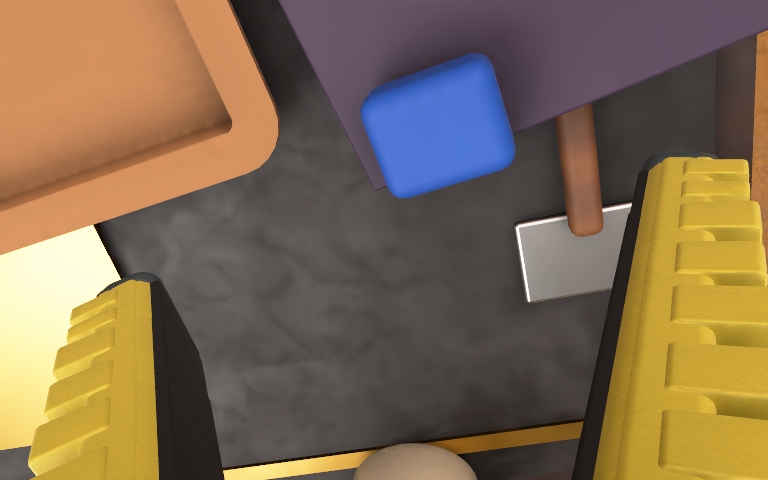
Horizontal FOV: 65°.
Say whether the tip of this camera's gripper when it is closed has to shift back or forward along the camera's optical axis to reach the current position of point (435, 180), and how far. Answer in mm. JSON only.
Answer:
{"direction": "forward", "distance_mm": 118}

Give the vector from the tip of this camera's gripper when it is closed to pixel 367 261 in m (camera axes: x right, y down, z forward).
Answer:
(-0.013, 0.006, 0.230)

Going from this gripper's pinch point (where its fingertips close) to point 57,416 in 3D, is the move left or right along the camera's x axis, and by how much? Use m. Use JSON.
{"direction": "left", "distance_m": 0.058}

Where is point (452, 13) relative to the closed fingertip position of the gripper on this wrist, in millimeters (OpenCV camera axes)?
(26, -104, 119)

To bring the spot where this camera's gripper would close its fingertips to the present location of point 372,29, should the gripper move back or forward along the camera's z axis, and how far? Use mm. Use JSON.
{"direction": "forward", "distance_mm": 127}

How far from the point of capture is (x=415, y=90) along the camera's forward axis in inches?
9.60

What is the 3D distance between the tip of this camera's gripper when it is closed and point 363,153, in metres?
0.160

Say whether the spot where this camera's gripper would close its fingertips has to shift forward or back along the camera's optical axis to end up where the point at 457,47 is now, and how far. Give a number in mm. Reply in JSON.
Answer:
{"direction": "forward", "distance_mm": 125}

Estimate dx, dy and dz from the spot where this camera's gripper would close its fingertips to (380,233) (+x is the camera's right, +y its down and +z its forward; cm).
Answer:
(-0.5, -1.1, 22.0)

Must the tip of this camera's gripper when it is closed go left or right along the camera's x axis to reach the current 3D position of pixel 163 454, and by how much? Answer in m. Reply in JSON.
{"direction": "left", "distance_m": 0.035}

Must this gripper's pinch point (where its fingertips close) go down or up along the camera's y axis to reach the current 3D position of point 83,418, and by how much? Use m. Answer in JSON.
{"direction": "down", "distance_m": 0.021}

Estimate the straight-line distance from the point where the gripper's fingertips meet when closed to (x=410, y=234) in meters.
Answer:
0.220

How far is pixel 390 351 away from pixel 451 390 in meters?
0.053

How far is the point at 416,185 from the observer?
0.260 metres

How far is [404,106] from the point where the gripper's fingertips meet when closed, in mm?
122

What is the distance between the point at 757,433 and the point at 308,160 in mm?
298

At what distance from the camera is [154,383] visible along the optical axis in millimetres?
103

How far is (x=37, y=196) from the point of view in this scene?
327mm

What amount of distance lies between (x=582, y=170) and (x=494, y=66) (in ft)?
0.261

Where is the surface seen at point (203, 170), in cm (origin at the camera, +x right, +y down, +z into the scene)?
(-9.2, -3.6, 30.9)
